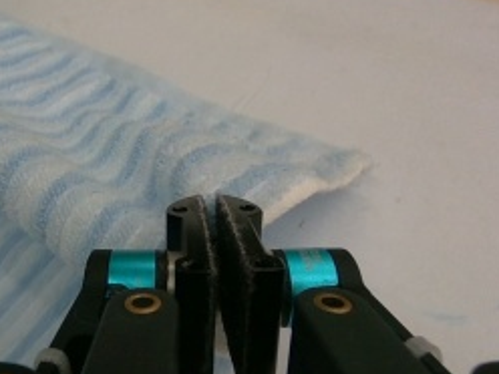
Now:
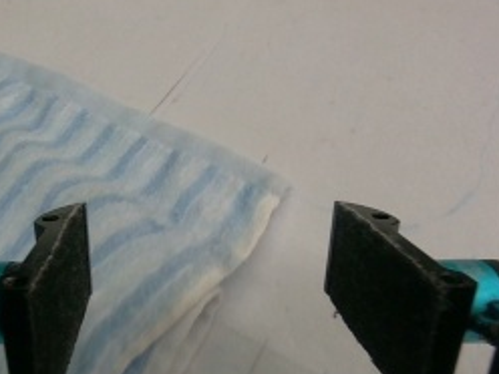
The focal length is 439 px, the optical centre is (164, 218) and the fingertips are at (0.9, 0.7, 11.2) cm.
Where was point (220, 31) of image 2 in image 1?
[264, 73]
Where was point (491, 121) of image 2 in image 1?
out of view
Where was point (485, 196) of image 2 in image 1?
out of view
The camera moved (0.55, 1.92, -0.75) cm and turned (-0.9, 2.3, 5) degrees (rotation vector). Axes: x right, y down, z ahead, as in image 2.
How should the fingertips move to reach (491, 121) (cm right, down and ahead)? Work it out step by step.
In image 1: out of view, so can't triangulate
Depth ≈ 17.8 cm
Right of the camera ≈ 13.4 cm
Down from the camera ≈ -4.0 cm
From the fingertips = (right, down, depth) − fingertips = (13.4, -4.0, 17.8) − (0.9, 0.7, 11.2) = (12.5, -4.7, 6.6) cm
Between the fingers? no
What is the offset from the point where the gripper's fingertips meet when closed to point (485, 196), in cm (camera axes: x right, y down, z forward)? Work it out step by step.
In image 1: out of view, so can't triangulate
Depth ≈ 15.9 cm
Right of the camera ≈ 11.8 cm
Down from the camera ≈ -0.8 cm
From the fingertips = (right, down, depth) − fingertips = (11.8, -0.8, 15.9) − (0.9, 0.7, 11.2) = (10.9, -1.5, 4.7) cm
Between the fingers? no
